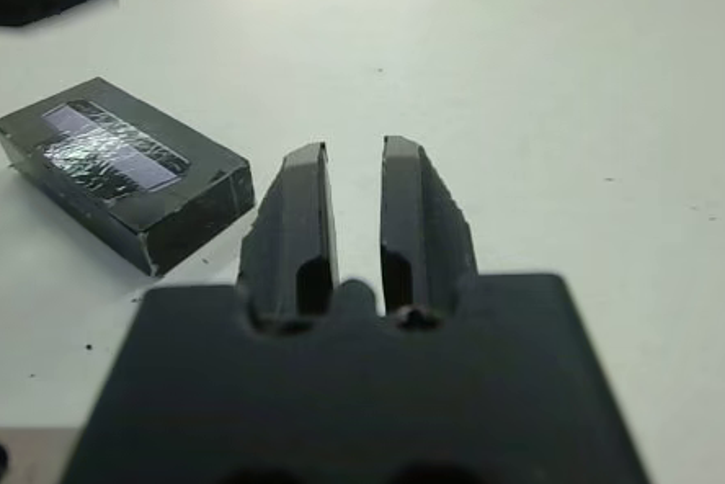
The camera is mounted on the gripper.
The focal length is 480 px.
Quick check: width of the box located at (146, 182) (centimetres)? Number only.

6.1

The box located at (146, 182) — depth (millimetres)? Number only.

201

